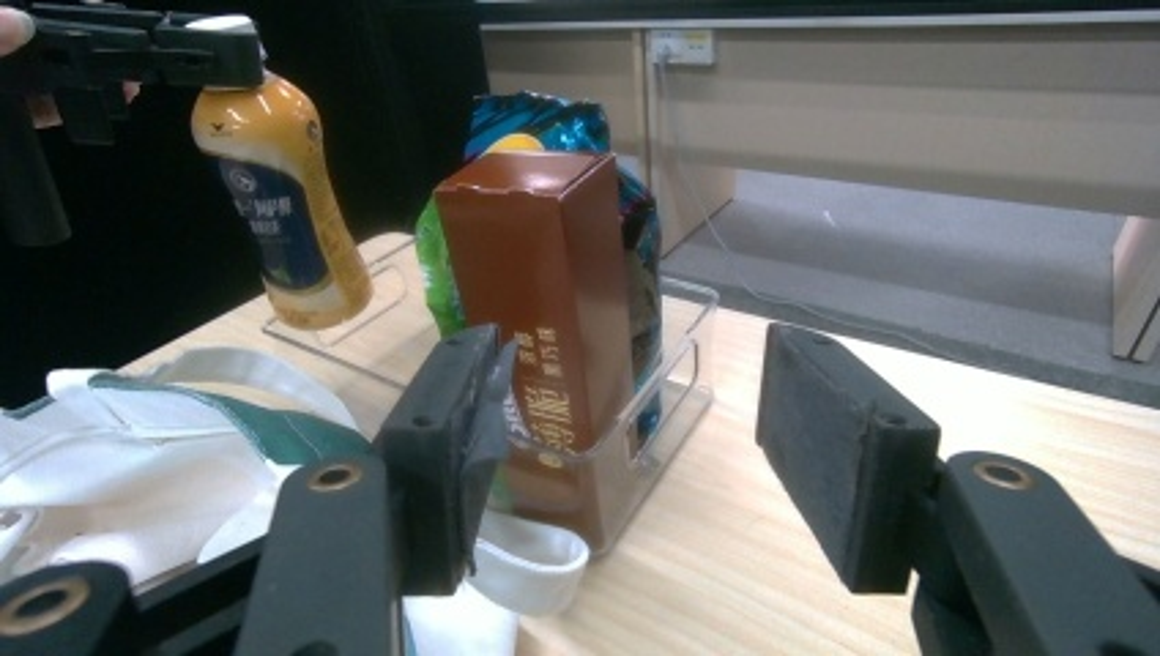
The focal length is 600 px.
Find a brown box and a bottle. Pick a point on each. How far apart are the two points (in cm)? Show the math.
Brown box: at (529, 214), depth: about 20.6 cm
Bottle: at (255, 124), depth: about 28.2 cm
Gap across the image: about 14.9 cm
Depth gap = 28.2 - 20.6 = 7.6 cm
Distance = sqrt(gap across the image^2 + depth gap^2) = sqrt(14.9^2 + 7.6^2) = 16.7 cm
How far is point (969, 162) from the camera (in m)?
1.268
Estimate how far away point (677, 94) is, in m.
1.555
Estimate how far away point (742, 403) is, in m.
0.386
